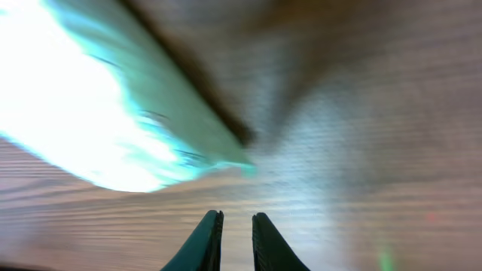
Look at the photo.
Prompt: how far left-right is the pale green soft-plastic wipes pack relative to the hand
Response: left 41 mm

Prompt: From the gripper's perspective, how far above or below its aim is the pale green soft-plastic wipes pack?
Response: up 47 mm

